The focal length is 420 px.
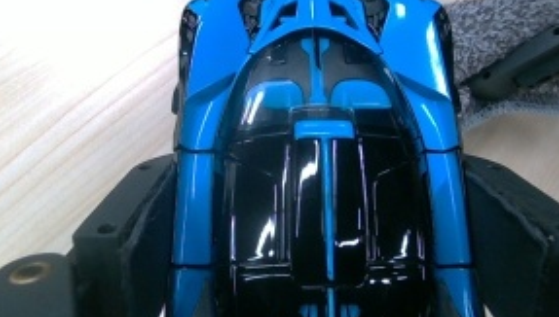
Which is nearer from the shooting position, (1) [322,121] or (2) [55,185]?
(1) [322,121]

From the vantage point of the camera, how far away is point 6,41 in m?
0.242

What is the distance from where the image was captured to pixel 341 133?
7.9 centimetres

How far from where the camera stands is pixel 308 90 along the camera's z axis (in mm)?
86

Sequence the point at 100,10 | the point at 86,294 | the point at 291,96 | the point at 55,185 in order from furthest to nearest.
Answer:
the point at 100,10 → the point at 55,185 → the point at 291,96 → the point at 86,294

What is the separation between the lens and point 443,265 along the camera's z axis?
0.078m

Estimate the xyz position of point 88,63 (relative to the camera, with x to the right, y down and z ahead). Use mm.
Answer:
(-107, -54, 236)

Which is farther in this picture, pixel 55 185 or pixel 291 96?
pixel 55 185

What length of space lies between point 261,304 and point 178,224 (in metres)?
0.022

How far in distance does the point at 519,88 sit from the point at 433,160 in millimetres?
111

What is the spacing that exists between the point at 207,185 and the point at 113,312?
28mm

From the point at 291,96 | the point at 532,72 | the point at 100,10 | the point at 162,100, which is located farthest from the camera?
the point at 100,10

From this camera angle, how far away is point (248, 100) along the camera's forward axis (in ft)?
0.283

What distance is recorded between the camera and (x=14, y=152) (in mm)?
210

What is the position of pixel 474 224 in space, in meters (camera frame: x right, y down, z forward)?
(0.037, 0.013, 0.081)

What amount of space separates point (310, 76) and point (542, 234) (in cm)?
4.9

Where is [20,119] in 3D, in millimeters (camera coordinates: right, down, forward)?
(-136, -20, 219)

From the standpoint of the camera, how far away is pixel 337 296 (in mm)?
73

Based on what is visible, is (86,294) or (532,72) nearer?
(86,294)

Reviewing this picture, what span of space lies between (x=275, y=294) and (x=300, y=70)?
1.75 inches

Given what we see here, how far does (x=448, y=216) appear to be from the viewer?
8.0 cm

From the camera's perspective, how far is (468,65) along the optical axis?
169mm

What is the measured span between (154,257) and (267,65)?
45mm
